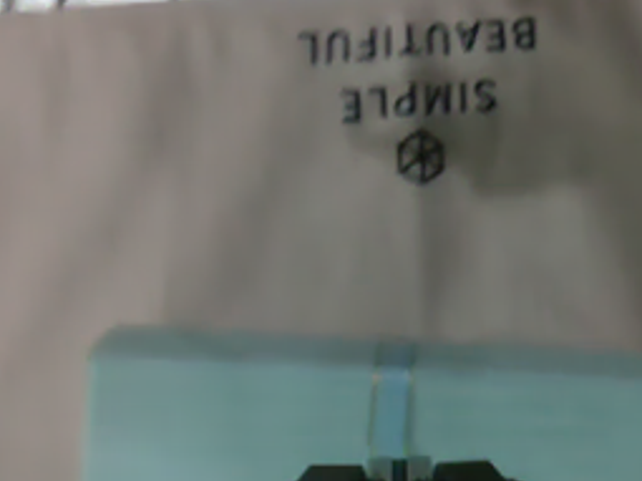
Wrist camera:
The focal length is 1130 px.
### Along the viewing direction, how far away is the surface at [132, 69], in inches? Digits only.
15.5

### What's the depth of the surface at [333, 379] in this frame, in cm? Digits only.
28.5

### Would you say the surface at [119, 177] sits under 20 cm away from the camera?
Nope.

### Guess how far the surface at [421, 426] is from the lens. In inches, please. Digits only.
11.1

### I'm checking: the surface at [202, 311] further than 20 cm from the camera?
Yep.

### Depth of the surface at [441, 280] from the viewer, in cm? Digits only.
38.5

